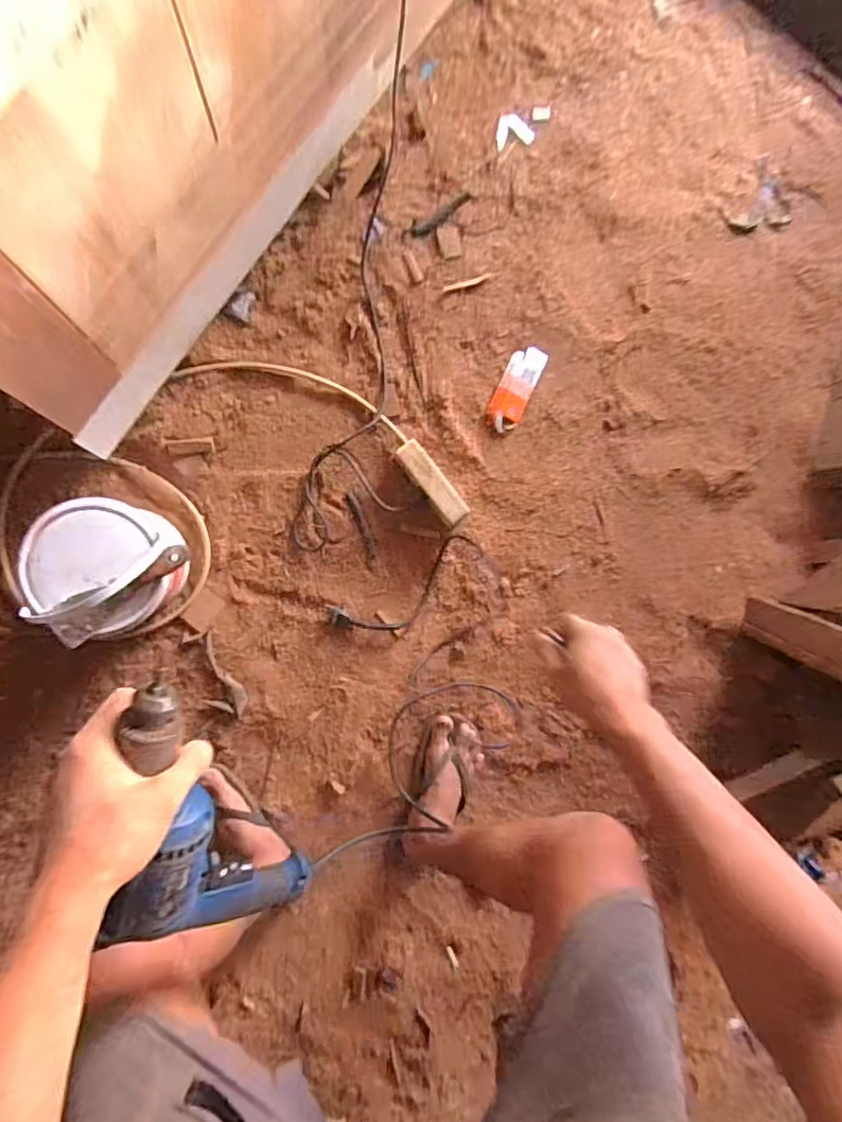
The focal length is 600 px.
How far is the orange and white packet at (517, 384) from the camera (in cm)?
103.9
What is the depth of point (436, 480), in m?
0.967
